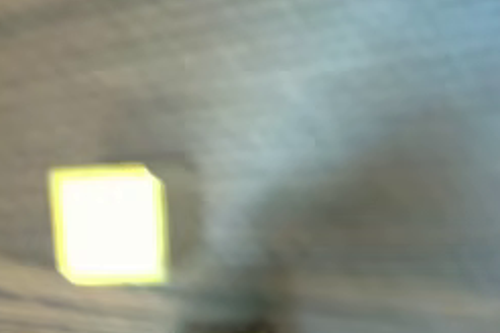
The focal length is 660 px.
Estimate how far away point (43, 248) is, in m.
0.22
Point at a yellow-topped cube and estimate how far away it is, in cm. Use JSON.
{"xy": [106, 197], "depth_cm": 17.6}
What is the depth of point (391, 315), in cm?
18.4
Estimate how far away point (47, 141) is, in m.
0.21
